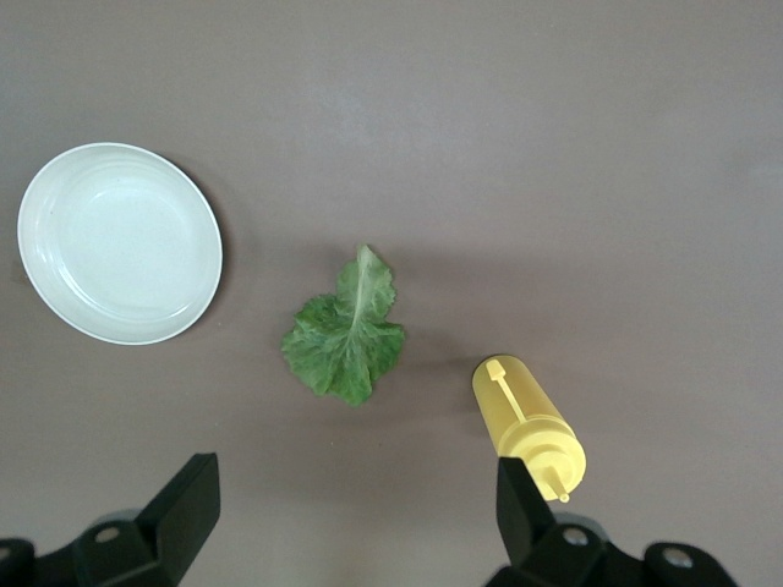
Input: Is the yellow squeeze bottle located at x=529, y=431 within a radius of 4in around the gripper fingertips? Yes or no?
Output: No
